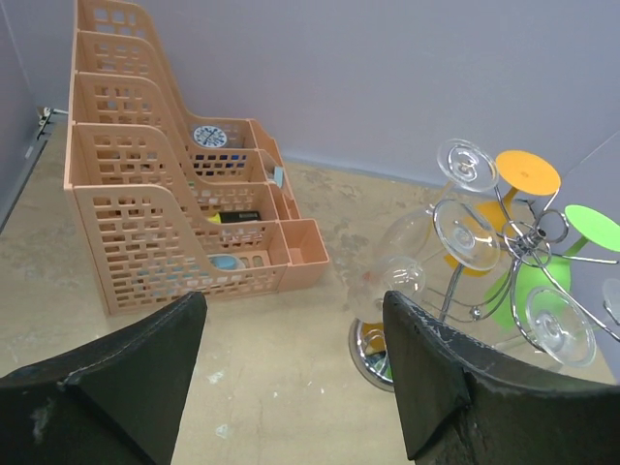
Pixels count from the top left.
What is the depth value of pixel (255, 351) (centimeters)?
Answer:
56.3
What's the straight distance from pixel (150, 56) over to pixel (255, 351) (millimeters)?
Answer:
432
